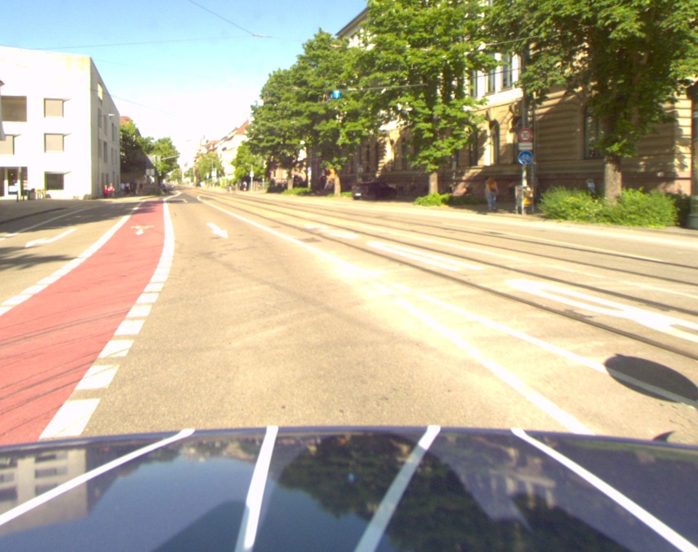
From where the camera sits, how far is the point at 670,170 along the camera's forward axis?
73.0ft

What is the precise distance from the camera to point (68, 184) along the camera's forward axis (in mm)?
41027

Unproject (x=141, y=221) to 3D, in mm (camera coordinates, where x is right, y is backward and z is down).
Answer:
(-9179, -19795, -2323)

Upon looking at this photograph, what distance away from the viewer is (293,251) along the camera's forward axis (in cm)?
1137

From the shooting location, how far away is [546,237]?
14697 mm

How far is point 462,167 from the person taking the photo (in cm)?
3587

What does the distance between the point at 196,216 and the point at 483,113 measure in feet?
70.9

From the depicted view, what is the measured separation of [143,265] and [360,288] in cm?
483

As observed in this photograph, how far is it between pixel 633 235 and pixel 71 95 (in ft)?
145

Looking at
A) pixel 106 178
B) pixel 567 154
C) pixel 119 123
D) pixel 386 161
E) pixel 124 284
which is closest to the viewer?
pixel 124 284

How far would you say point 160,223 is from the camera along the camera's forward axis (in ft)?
61.5

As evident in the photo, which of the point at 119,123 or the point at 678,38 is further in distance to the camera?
the point at 119,123

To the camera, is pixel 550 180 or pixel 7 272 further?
pixel 550 180

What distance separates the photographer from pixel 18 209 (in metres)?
25.3

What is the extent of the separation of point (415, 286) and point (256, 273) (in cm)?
295

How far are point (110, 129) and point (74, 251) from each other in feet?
168

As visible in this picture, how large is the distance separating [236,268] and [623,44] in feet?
48.7

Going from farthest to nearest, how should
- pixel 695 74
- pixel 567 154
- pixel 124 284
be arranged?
pixel 567 154, pixel 695 74, pixel 124 284

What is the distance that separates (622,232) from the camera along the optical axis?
16.9 m

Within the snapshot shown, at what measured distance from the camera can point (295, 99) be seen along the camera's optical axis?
4138 cm

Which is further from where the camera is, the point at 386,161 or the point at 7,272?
the point at 386,161

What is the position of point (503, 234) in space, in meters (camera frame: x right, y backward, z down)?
(4.41, -15.07, -1.31)

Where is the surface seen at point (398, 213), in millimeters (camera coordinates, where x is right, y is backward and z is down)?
(2270, -24333, -3192)
